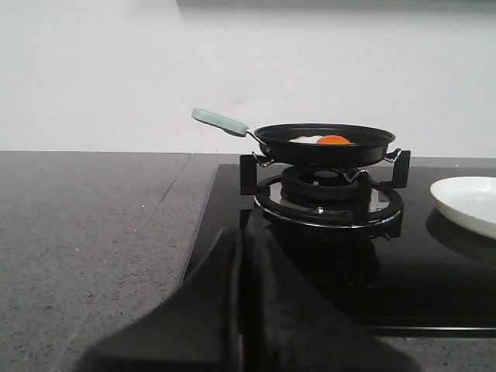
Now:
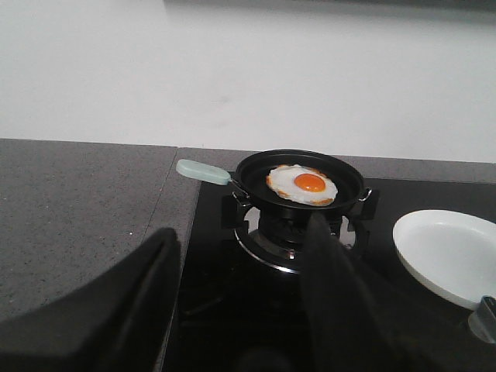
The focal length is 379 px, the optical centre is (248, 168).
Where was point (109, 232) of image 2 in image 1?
[120, 206]
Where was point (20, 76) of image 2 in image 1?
[37, 84]
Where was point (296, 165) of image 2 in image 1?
[317, 135]
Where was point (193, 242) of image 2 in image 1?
[210, 210]
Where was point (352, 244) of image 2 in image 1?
[386, 206]
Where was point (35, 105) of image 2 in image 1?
[49, 114]
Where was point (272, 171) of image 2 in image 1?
[293, 139]
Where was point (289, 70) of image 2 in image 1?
[301, 68]
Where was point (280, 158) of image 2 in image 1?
[300, 132]
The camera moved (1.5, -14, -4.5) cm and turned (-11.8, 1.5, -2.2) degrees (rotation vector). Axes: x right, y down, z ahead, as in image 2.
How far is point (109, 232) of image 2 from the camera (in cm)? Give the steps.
Same point in image 1: (120, 206)
Lens distortion: small
With the camera's turn undone = (120, 206) rotated by (11.8, -1.5, 2.2) degrees = (109, 122)
Disparity in y = 122 − 232 = -110 px
Pixels from centre = 122 − 168 = -46 px
Depth = (focal length × move down − pixels from centre × move ahead) ÷ disparity = (379 × (-14) − (-46) × (-4.5)) ÷ (-110) = (-5306 − 207) ÷ (-110) = -5513 ÷ (-110) = 50.1 cm
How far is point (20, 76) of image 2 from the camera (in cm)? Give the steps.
Same point in image 1: (37, 84)
Lens distortion: small
With the camera's turn undone = (37, 84) rotated by (11.8, -1.5, 2.2) degrees = (13, -15)
Disparity in y = -15 − 76 = -91 px
Pixels from centre = -15 − 168 = -183 px
Depth = (focal length × move down − pixels from centre × move ahead) ÷ disparity = (379 × (-14) − (-183) × (-4.5)) ÷ (-91) = (-5306 − 823.5) ÷ (-91) = -6129.5 ÷ (-91) = 67.4 cm
